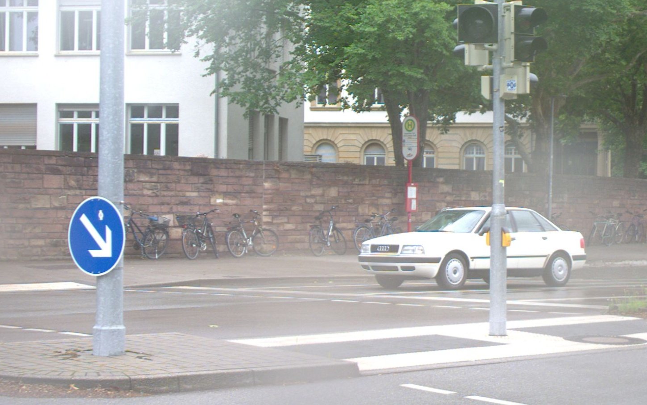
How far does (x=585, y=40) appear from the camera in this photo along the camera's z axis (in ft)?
126

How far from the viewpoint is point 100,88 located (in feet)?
156

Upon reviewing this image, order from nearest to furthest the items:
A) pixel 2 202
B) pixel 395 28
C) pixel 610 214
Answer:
pixel 2 202 → pixel 395 28 → pixel 610 214

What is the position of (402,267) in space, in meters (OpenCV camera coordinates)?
(1.30, 1.06, 25.17)

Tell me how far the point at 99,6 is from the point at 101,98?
2.86 m

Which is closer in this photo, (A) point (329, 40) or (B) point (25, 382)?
(B) point (25, 382)

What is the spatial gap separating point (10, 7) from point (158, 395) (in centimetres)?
3972

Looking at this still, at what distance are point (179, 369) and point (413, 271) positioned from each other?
549 inches

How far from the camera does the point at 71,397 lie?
33.5 ft

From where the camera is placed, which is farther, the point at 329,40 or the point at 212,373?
the point at 329,40

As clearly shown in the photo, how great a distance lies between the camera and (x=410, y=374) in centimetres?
1193

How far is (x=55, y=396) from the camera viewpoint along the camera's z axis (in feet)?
35.4

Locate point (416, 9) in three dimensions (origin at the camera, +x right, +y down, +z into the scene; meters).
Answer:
(2.14, -4.41, 35.27)

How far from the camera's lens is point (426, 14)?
3509 centimetres

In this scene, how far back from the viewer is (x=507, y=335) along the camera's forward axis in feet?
47.7

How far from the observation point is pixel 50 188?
31.1 meters

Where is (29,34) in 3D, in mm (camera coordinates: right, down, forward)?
(-9761, -5527, 50866)

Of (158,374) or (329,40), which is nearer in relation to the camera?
(158,374)

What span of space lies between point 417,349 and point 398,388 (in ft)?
7.51

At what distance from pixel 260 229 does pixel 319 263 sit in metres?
3.64

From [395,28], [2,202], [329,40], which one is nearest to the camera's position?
[2,202]

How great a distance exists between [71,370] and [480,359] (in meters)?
3.71

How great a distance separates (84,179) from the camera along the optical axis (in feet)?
104
